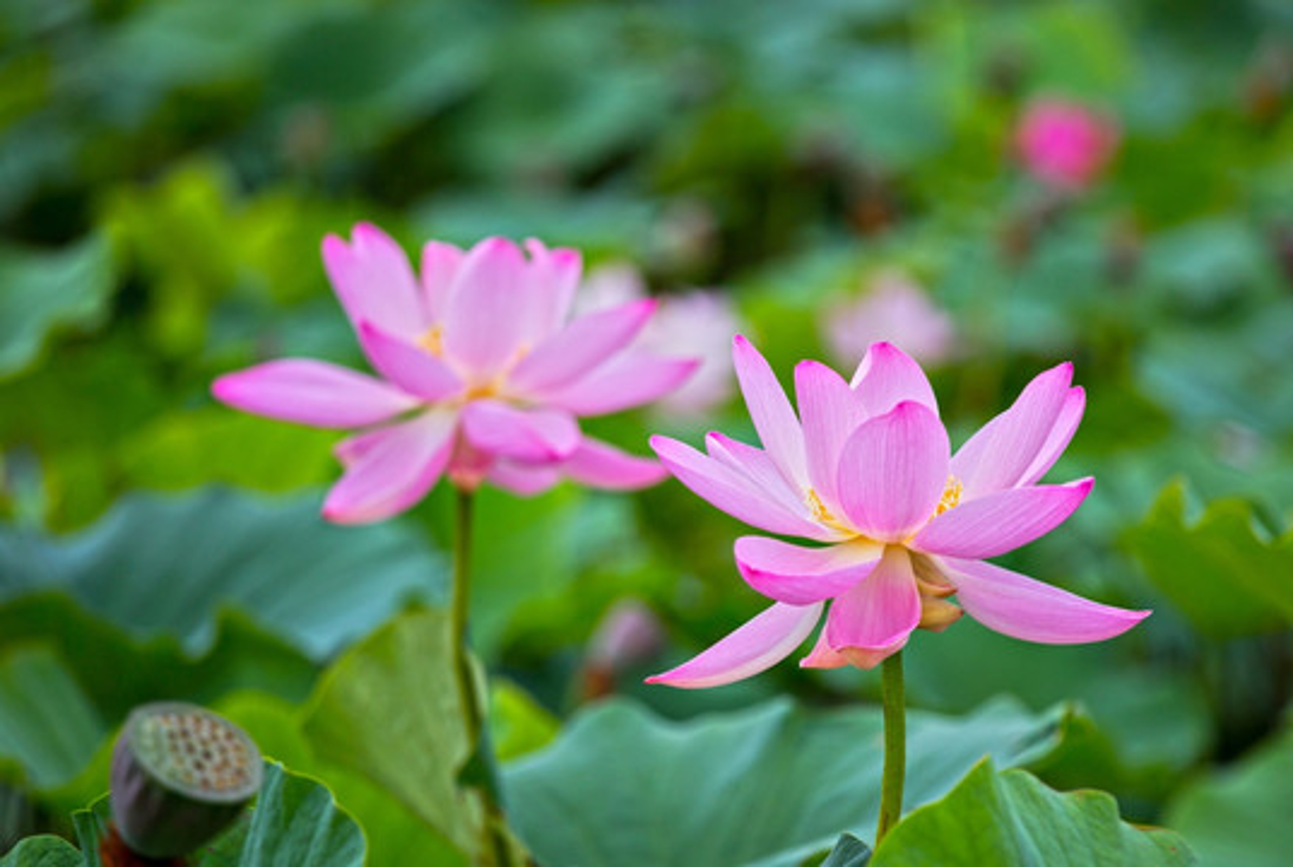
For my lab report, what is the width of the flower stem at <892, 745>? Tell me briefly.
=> Probably around 9 millimeters.
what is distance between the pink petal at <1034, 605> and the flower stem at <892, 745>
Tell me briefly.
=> About 81 millimeters, straight-line.
